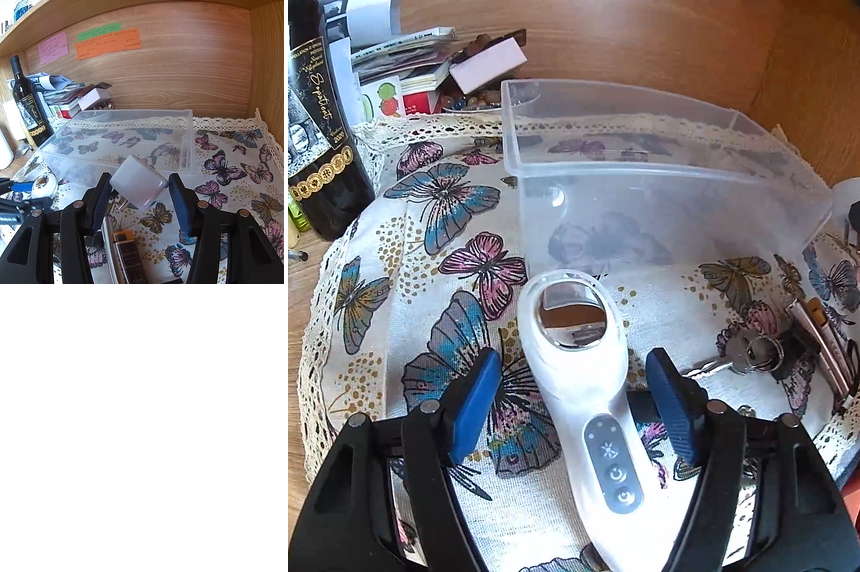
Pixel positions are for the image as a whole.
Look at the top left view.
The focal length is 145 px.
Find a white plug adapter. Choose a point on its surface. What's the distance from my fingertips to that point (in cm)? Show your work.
Where the fingertips would meet: at (141, 181), depth: about 12.9 cm
White plug adapter: at (138, 185), depth: about 9.9 cm
Forward = object depth - fingertip depth = 9.9 - 12.9 = -3.0 cm
Right of the fingertips: about -0.2 cm
Down from the fingertips: about -0.6 cm
Straight-line distance = sqrt(forward^2 + right^2 + down^2) = sqrt((-3.0)^2 + (-0.2)^2 + (-0.6)^2) = 3.1 cm
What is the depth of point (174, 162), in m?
0.26
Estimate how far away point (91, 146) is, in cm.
32.8
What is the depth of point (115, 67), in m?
0.38
